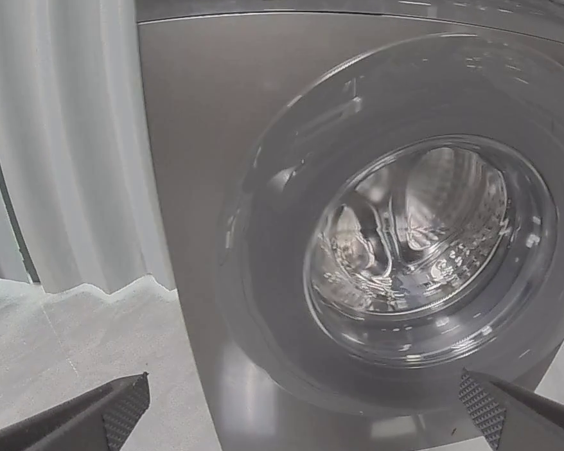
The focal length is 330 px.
The 3D distance between the surface at <162, 31> and the surface at <141, 349> comes to 830 mm.
The surface at <304, 402> lies at roughly 469 mm from the camera.
Out of the surface at <28, 144> and the surface at <248, 107>, the one further from the camera is the surface at <28, 144>.
